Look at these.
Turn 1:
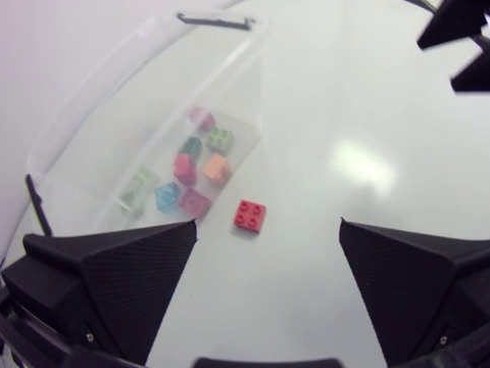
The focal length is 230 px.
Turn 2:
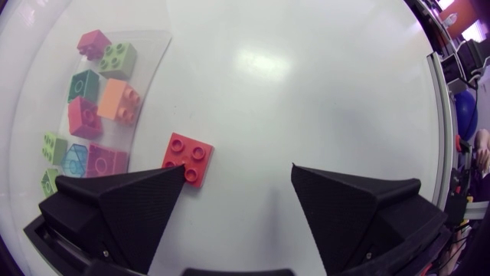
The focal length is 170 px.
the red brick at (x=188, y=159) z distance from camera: 11.6 cm
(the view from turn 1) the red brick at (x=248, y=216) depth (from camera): 27.7 cm
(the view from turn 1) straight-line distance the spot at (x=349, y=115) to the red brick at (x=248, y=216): 22.1 cm
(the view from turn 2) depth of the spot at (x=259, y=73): 15.2 cm
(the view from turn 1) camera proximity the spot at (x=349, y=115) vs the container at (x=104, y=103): The container at (x=104, y=103)
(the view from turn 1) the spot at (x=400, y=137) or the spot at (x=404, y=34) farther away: The spot at (x=404, y=34)
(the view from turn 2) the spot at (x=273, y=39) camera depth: 16.1 cm
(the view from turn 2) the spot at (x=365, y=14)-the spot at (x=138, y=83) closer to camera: The spot at (x=138, y=83)
